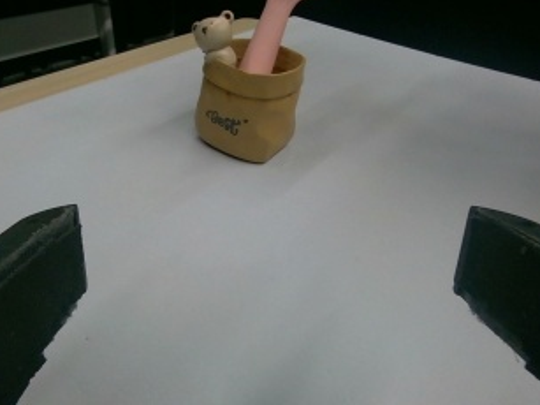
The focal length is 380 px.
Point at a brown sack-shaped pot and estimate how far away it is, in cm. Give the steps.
Position in the image: (245, 118)
Opposite edges: (200, 94), (294, 109)
Size in pixels = √((294 - 200)² + (109 - 94)²) = 95 px
True size ≈ 7.5 cm
Depth = focal length × true size / size in pixels = 380 × 7.5 / 95 = 30.0 cm
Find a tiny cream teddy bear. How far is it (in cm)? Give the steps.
Position in the image: (211, 30)
Opposite edges: (196, 39), (231, 37)
Size in pixels = √((231 - 196)² + (39 - 37)²) = 35 px
True size ≈ 2.6 cm
Depth = focal length × true size / size in pixels = 380 × 2.6 / 35 = 28.2 cm
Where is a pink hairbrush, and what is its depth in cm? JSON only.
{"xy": [268, 44], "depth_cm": 30.1}
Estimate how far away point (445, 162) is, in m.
0.342
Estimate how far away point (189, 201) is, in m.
0.277
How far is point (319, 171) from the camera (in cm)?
31.7
